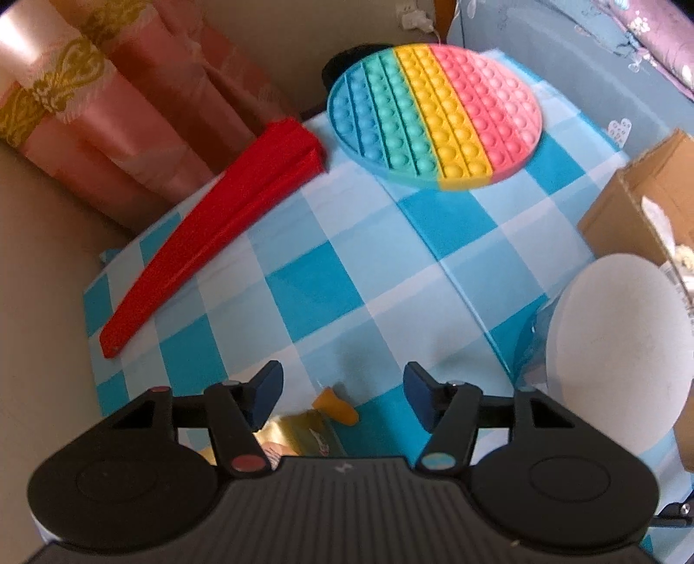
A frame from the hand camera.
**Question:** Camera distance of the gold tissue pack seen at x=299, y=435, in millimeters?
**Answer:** 145 mm or so.

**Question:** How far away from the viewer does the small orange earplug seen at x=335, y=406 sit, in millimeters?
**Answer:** About 187 mm.

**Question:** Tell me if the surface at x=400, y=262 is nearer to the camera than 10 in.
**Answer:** Yes

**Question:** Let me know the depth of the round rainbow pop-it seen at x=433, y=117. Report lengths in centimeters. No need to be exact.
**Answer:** Its depth is about 24 cm.

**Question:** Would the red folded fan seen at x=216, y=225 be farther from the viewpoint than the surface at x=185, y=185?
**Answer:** No

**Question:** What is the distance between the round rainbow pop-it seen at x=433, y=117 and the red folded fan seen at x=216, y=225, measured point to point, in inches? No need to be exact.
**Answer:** About 8 in.

